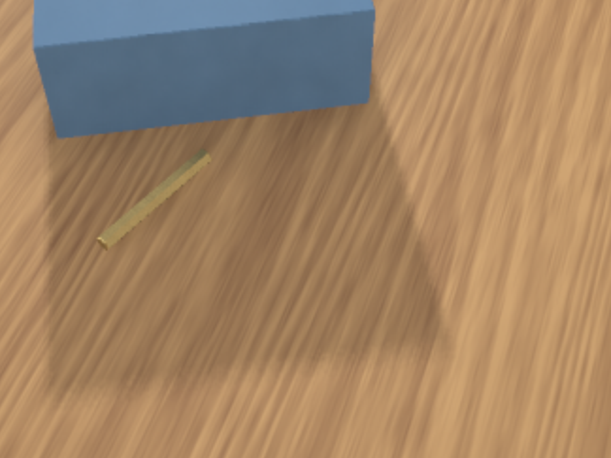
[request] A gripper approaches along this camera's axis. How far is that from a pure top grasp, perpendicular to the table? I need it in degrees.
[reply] 37 degrees.
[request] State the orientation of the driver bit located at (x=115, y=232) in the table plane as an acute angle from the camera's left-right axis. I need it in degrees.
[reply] 50 degrees.
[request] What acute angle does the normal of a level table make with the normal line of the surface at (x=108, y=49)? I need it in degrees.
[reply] 89 degrees.
